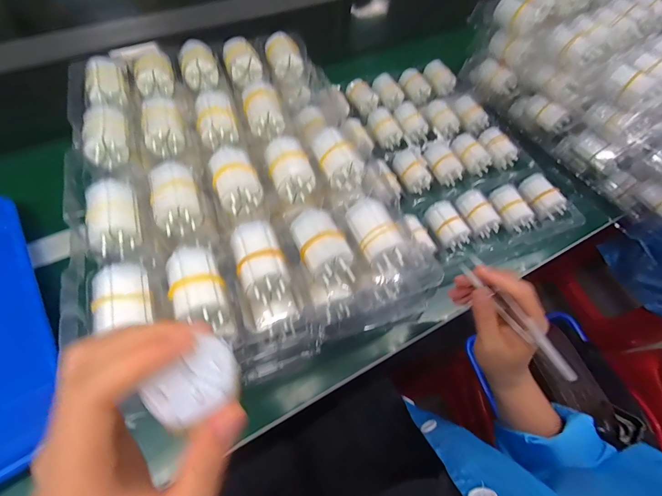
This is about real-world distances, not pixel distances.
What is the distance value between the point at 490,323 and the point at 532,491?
127mm

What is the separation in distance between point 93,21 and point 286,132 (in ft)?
4.856

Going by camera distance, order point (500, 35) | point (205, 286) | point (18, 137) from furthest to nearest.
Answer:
point (18, 137)
point (500, 35)
point (205, 286)

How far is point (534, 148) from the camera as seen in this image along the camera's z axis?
0.542 meters

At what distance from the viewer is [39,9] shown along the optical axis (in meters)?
1.161

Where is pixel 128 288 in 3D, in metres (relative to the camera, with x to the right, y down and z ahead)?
(-0.147, 0.030, 0.238)

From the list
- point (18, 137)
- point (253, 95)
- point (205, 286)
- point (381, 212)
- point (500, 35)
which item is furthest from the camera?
point (18, 137)

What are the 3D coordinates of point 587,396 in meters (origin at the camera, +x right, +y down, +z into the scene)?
(0.424, 0.245, 0.540)

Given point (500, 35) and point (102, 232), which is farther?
point (500, 35)

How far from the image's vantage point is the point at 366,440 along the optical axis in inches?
17.50

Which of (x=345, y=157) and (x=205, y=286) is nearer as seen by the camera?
(x=205, y=286)

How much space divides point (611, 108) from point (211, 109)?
0.524 m

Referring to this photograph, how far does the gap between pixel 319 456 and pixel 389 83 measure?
599mm

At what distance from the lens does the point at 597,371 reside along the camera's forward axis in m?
0.593

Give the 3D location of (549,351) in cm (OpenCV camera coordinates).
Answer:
(18.4, 8.8, 27.5)

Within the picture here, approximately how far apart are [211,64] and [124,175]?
0.558ft

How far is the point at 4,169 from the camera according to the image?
935 millimetres

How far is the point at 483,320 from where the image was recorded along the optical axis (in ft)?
0.995

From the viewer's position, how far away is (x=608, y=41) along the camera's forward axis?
0.471 m

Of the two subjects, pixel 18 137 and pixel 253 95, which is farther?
pixel 18 137

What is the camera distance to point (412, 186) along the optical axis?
0.473 metres

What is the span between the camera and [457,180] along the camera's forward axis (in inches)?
19.70

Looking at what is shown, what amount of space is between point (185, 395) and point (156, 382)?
14 millimetres
